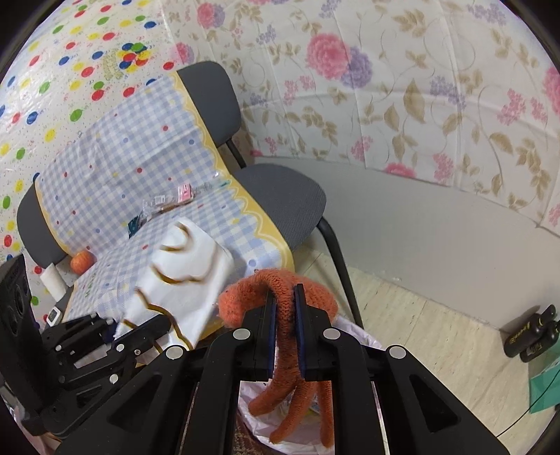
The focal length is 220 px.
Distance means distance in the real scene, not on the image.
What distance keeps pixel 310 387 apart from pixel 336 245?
0.265 m

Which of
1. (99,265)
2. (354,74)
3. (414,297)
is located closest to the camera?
(354,74)

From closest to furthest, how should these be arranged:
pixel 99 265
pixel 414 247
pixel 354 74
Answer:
pixel 354 74 < pixel 99 265 < pixel 414 247

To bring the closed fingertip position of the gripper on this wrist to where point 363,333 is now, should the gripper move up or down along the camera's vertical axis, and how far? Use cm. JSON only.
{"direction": "down", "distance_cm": 12.5}

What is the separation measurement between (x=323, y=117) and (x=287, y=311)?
483 millimetres

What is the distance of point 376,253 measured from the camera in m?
0.631

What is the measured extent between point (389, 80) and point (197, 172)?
510 mm

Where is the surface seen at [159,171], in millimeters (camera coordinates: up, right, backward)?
(179, -325, -490)

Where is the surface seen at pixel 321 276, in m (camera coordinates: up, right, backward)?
(-0.142, 0.147, -0.792)

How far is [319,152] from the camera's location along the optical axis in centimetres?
53.6

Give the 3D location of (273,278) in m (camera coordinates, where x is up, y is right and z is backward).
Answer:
(-0.022, -0.005, -0.121)

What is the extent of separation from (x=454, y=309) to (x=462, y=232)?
0.310 meters

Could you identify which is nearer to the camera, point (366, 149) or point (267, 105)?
point (366, 149)

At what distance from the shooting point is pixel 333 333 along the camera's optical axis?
0.078 meters

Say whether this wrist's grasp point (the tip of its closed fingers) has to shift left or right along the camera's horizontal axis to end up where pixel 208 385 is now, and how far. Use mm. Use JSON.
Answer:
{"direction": "left", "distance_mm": 23}

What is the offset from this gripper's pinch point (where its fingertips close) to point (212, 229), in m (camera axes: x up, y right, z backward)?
(0.052, -0.116, -0.216)

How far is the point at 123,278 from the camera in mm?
303

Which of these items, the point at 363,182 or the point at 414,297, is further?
the point at 414,297

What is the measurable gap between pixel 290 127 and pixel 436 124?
15.01 inches

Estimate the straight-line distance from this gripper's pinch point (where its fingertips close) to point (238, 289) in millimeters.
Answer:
32

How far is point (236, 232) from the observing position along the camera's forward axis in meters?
0.315

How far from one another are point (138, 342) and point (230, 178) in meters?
0.449

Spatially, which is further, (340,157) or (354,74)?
(340,157)

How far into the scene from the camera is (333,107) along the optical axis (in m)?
0.413

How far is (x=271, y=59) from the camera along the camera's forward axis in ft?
1.338

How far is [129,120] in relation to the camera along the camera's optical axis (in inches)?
15.91

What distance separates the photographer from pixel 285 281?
0.386 feet
